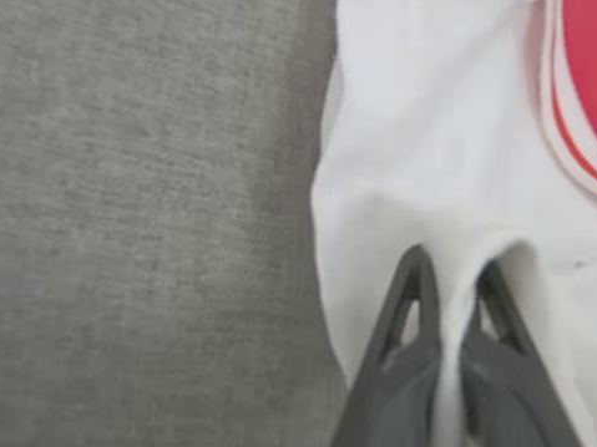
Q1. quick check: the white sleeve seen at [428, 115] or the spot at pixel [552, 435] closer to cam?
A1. the spot at pixel [552, 435]

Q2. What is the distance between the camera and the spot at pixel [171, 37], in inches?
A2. approximately 4.8in

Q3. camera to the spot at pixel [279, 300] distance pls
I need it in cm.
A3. approximately 12.0cm

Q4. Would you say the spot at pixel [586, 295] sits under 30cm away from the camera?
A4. yep

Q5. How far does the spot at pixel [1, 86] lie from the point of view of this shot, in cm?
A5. approximately 11.1cm

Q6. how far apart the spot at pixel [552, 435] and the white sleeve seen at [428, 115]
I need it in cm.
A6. approximately 7.4cm

